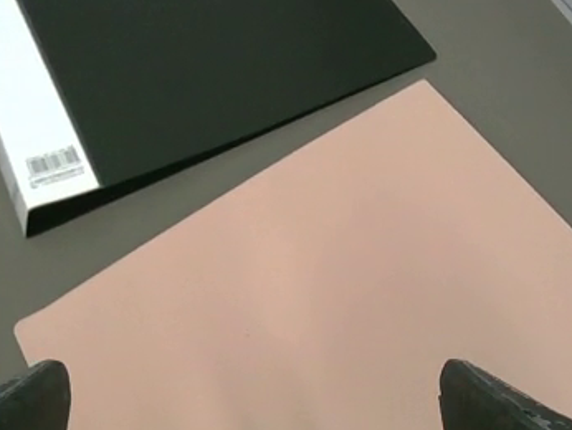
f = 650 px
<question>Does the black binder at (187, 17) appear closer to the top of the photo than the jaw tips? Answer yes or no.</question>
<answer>yes</answer>
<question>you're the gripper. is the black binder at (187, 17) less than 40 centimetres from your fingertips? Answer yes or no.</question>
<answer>yes</answer>
